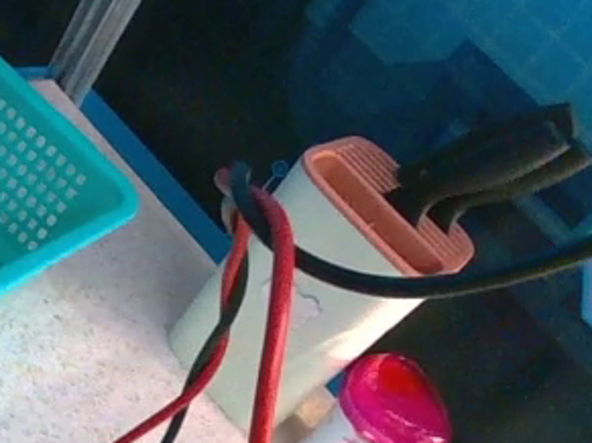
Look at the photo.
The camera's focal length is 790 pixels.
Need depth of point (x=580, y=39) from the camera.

Roughly 64.8 cm

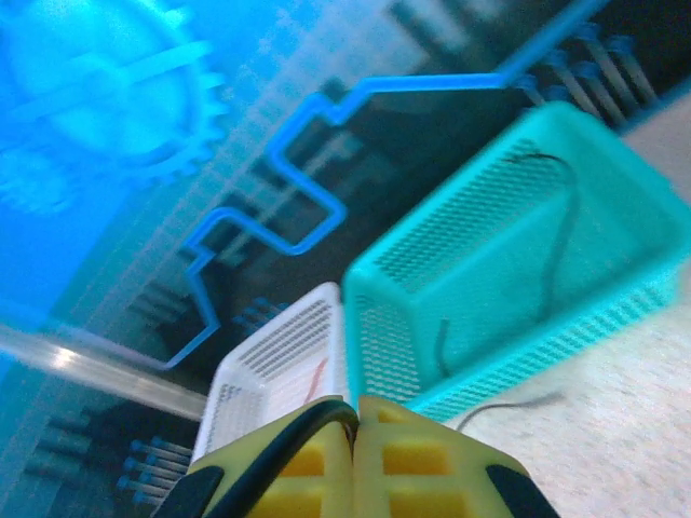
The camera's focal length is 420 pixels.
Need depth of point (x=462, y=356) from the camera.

Roughly 51.1 cm

